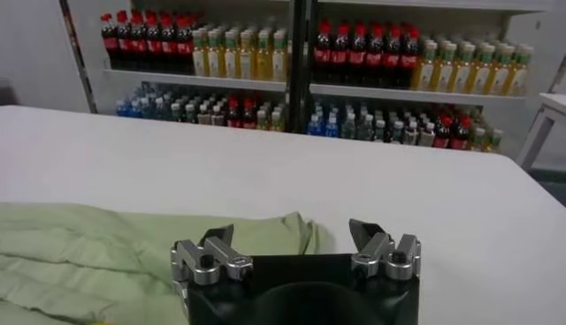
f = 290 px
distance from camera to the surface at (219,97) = 1.54 meters.
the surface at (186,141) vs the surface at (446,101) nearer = The surface at (186,141).
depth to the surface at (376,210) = 0.43 meters.
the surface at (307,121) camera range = 1.34 meters.
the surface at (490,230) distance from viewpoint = 0.40 meters.
